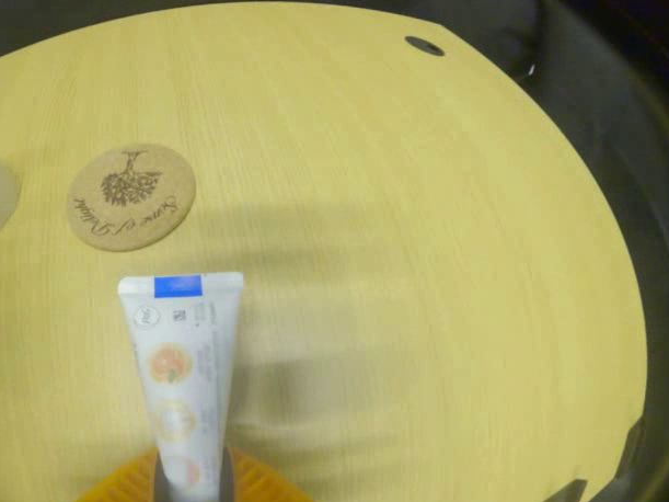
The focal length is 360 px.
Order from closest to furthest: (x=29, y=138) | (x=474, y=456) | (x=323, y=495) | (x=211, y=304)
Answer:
(x=211, y=304)
(x=323, y=495)
(x=474, y=456)
(x=29, y=138)

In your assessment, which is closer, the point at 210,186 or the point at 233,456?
the point at 233,456

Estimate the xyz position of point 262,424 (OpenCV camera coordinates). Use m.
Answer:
(-0.031, 0.098, 0.160)

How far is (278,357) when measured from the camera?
17.8cm

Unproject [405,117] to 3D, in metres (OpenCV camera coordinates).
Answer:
(0.075, -0.133, 0.301)

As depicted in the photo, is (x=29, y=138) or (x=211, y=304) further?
(x=29, y=138)

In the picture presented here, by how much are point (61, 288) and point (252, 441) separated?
0.150m

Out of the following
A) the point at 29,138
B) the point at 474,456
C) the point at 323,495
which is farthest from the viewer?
the point at 29,138

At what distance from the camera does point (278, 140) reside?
0.829 feet

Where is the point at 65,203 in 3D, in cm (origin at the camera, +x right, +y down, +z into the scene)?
(-17.3, -4.8, 19.4)

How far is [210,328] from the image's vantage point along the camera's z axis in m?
0.098

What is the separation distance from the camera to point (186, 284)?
0.326 ft

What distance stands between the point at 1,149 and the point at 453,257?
1.224 feet

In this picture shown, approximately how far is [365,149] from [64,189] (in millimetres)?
219

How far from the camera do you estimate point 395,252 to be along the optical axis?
22.6 centimetres

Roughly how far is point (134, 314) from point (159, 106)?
24.1cm

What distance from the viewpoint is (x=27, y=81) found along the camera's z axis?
0.880 feet

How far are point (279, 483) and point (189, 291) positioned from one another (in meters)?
0.081

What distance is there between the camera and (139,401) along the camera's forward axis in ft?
0.488

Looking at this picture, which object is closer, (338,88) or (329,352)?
(329,352)

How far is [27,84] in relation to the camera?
264mm

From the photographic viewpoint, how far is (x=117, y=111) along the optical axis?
247mm

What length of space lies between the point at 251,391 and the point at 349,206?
0.141 m
